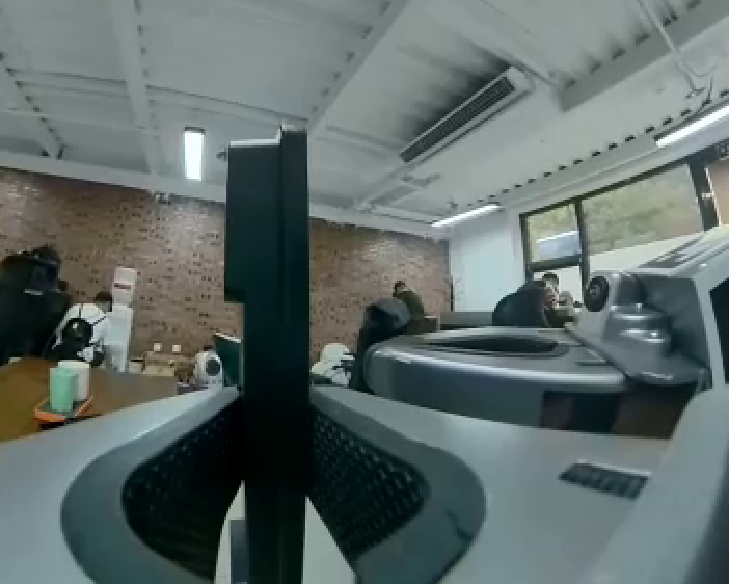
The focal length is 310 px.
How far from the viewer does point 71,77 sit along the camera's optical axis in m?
1.512

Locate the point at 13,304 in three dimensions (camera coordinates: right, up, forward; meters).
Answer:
(-1.422, -0.156, 0.814)

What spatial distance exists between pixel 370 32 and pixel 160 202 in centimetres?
323.1

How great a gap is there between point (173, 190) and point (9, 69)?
2393mm

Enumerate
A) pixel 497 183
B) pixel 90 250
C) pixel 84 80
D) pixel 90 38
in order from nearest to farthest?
pixel 90 38
pixel 84 80
pixel 90 250
pixel 497 183

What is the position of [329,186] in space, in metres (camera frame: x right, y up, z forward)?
(-0.444, 1.430, 4.083)

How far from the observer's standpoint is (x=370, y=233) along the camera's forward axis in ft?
15.794

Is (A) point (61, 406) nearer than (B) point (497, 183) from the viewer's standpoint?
Yes

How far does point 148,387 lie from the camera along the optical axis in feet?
2.787

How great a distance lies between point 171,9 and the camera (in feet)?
3.914

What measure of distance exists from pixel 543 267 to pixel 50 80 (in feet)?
20.329

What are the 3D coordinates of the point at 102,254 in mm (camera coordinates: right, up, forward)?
(-3120, 308, 2927)

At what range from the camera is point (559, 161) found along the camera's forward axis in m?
3.466

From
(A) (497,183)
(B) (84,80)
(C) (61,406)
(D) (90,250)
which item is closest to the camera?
(C) (61,406)

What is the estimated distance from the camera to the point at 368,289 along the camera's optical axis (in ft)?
15.542

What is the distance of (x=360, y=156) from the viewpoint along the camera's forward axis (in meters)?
3.359

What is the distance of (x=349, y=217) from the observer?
463.5 centimetres

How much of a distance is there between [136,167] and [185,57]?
7.468 ft

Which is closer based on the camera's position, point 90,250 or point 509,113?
point 509,113

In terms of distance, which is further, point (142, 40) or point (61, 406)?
point (142, 40)

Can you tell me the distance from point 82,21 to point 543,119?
3.671 meters

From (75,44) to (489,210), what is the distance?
5.001 meters

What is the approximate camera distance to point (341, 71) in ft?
6.630
